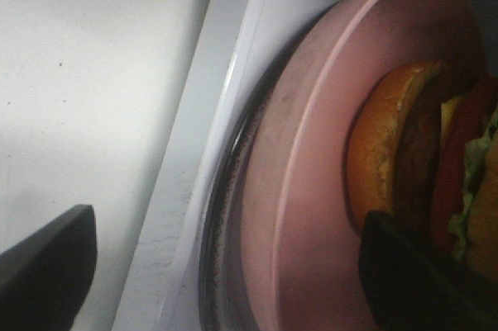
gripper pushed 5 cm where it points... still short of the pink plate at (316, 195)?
Yes

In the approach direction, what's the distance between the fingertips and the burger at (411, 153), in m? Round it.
Approx. 0.06 m

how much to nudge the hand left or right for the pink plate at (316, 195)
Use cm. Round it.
4 cm right

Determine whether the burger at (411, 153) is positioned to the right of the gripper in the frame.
Yes

